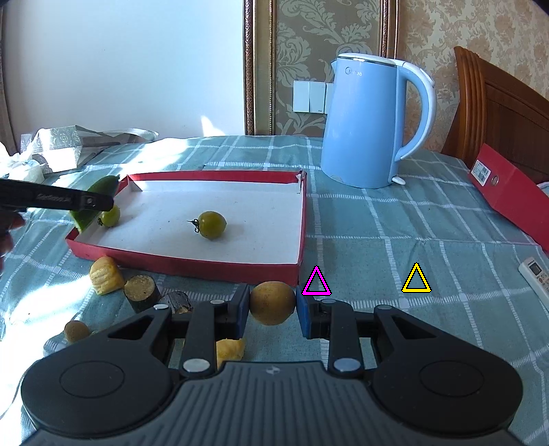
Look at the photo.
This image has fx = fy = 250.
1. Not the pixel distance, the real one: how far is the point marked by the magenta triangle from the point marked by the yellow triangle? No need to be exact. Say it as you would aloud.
One hundred twenty-three millimetres
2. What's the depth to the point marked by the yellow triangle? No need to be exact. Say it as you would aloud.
Two hundred sixty-eight millimetres
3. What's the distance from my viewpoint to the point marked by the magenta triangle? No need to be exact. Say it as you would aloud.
Two hundred seventy-two millimetres
